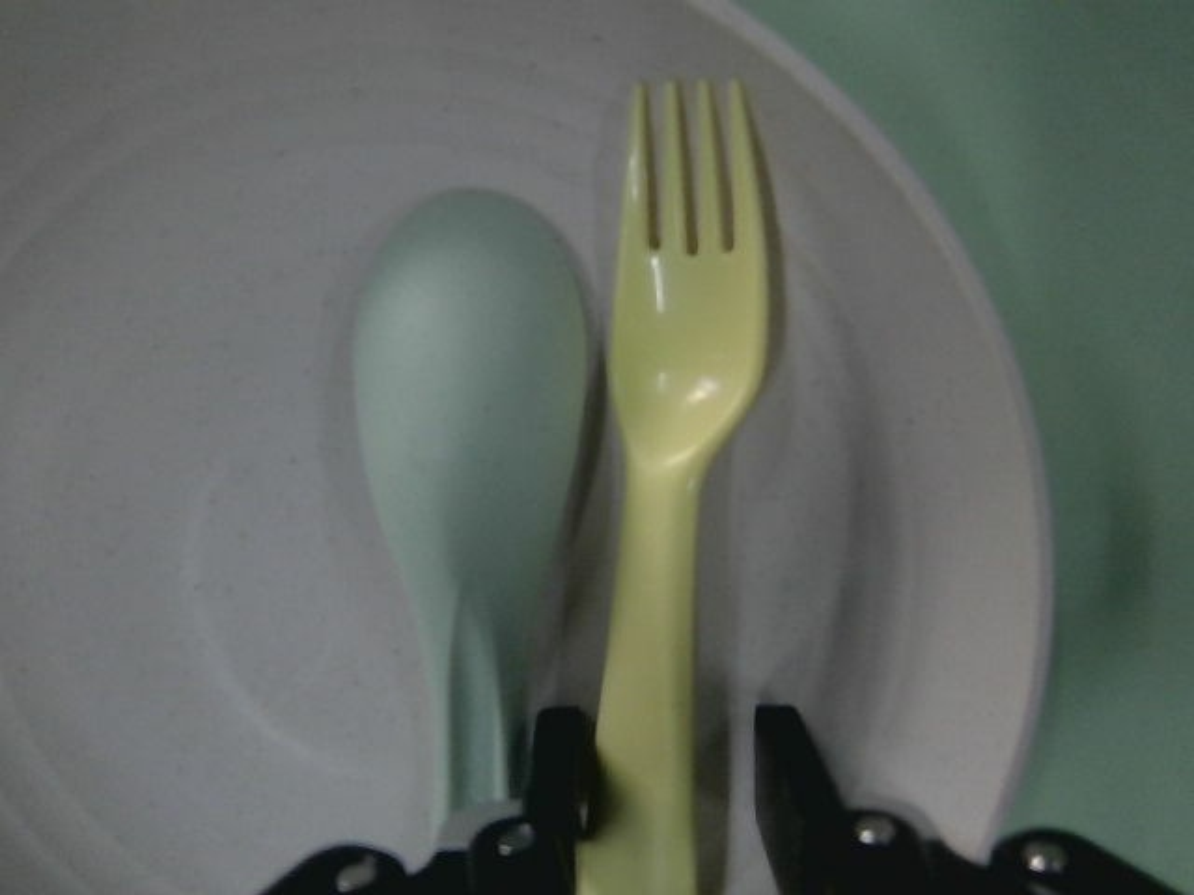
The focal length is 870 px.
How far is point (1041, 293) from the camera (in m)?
0.14
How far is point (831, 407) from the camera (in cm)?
14.0
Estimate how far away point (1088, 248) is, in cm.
14.3
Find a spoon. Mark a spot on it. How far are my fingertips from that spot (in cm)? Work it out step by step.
Where the fingertips would meet: at (665, 762), depth ≈ 16.0 cm
Spoon: at (471, 353), depth ≈ 13.8 cm
Forward = object depth − fingertip depth = 13.8 − 16.0 = -2.2 cm
Right of the fingertips ≈ -3.3 cm
Down from the fingertips ≈ -7.3 cm
Total distance = √(forward² + right² + down²) = √((-2.2)² + (-3.3)² + (-7.3)²) = 8.3 cm
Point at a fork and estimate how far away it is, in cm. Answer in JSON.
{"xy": [691, 293], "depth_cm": 13.7}
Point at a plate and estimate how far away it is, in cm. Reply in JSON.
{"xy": [213, 713], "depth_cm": 15.7}
